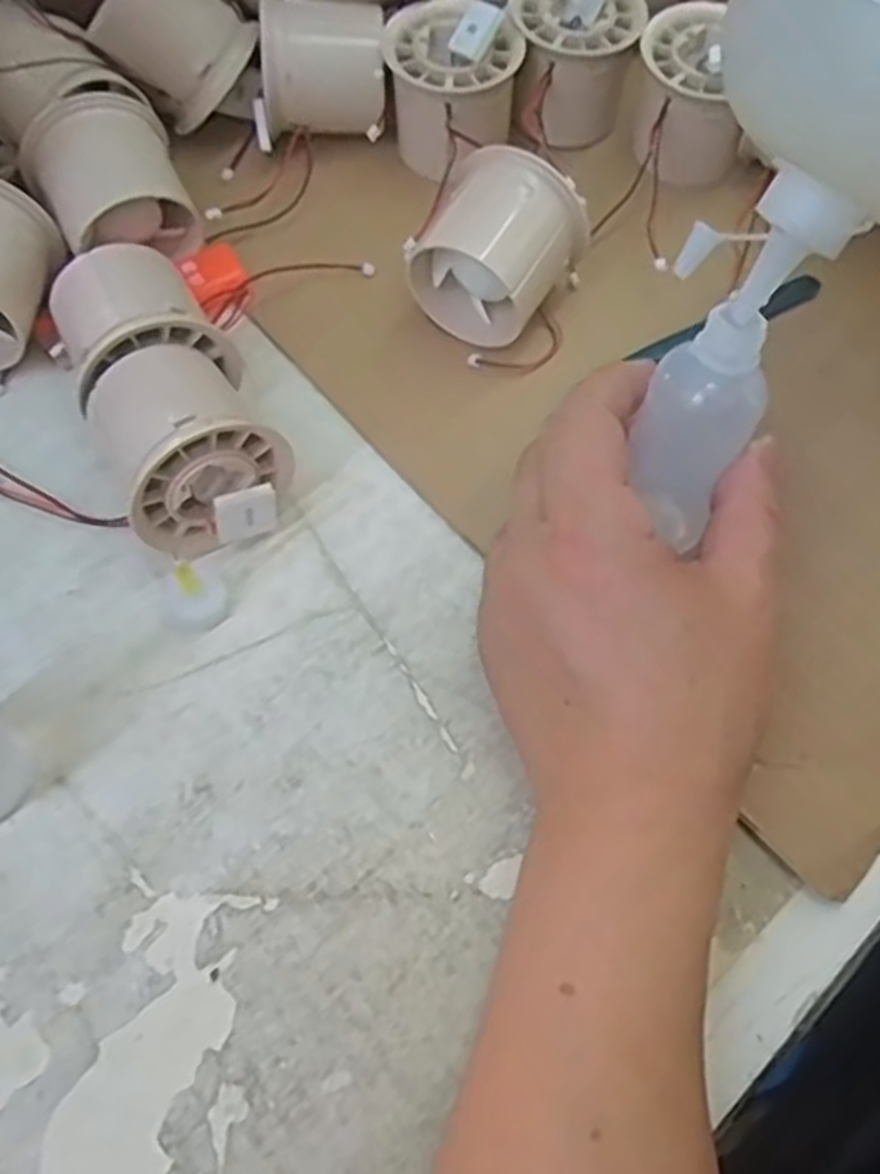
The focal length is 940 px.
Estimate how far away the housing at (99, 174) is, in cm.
36.5
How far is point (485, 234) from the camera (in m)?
0.331
